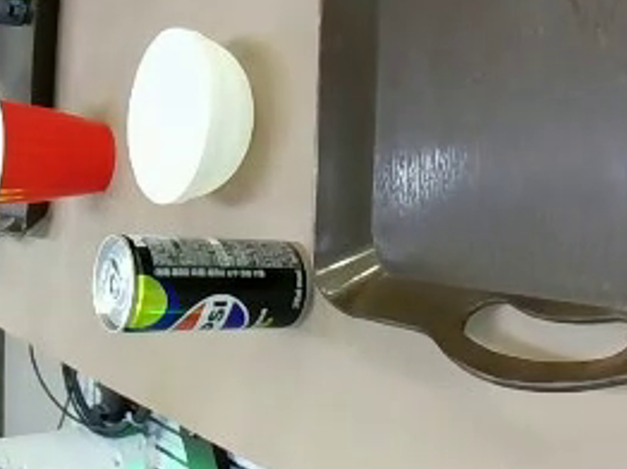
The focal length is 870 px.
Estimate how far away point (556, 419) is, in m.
0.35
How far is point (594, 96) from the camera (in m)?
0.33
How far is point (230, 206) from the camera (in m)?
0.57
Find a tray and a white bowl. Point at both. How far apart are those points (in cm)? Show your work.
Tray: at (601, 92), depth ≈ 32.5 cm
White bowl: at (192, 96), depth ≈ 51.8 cm
Difference across the image ≈ 17.7 cm
Depth difference = 51.8 − 32.5 = 19.3 cm
Distance = √(difference across the image² + depth difference²) = √(17.7² + 19.3²) = 26.2 cm
